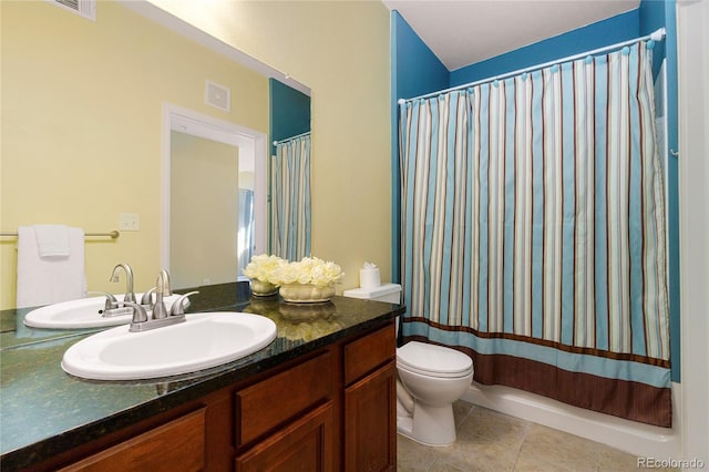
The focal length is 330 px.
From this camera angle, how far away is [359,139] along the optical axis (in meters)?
2.04

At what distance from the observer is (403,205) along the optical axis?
2.35 metres

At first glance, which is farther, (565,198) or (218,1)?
(565,198)

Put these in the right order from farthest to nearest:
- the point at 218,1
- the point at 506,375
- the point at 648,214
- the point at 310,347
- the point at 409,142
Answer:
the point at 409,142 > the point at 506,375 > the point at 648,214 > the point at 218,1 > the point at 310,347

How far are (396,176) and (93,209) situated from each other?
5.98ft

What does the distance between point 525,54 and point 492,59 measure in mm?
264

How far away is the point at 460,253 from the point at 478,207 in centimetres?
30

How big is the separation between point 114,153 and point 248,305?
65 cm

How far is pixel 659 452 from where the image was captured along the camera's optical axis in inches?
62.2

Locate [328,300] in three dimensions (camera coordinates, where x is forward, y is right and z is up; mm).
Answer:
(1369, -108, -269)

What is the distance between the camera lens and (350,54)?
77.4 inches

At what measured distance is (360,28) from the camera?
2.04 metres

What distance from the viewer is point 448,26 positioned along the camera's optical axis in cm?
242

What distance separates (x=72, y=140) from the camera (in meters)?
0.87

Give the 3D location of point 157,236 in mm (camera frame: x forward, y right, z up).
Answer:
(1041, -621, -2)

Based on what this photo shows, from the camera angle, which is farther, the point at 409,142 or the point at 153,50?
the point at 409,142

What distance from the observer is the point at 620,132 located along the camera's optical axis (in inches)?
64.5

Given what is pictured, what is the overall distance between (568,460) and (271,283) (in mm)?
1648

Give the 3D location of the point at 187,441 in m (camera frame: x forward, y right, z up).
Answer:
(0.63, -0.32, -0.39)

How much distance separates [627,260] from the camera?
5.32ft

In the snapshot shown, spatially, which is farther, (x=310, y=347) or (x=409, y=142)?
(x=409, y=142)

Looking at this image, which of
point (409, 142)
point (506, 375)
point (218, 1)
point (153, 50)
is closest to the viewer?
point (153, 50)

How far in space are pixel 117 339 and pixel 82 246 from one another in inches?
11.5
